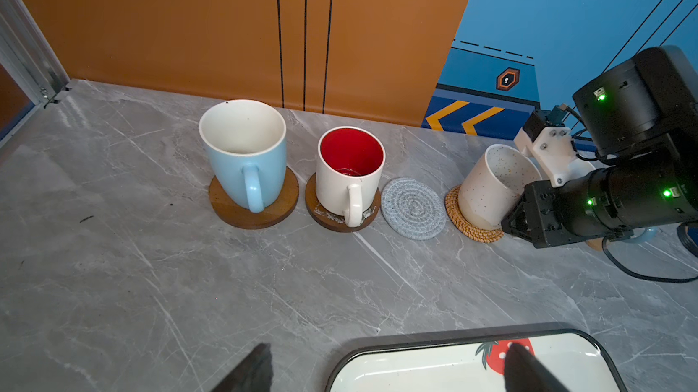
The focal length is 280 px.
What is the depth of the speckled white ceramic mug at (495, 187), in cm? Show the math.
Actual size ≈ 7.2 cm
Edges: (472, 169), (515, 204)
Size in pixels = √((515 - 472)² + (204 - 169)²) = 55 px
Depth = focal length × actual size / size in pixels = 280 × 7.2 / 55 = 36.7 cm
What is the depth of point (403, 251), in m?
0.392
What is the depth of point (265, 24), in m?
0.425
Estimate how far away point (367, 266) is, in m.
0.367
